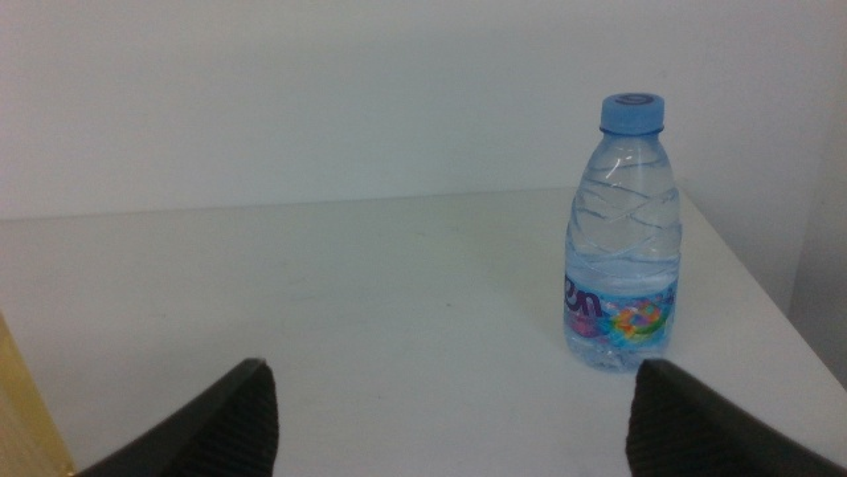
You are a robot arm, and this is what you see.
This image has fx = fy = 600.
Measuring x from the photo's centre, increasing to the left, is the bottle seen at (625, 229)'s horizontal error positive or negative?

Negative.

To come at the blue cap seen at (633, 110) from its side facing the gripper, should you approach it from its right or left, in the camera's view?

Left.

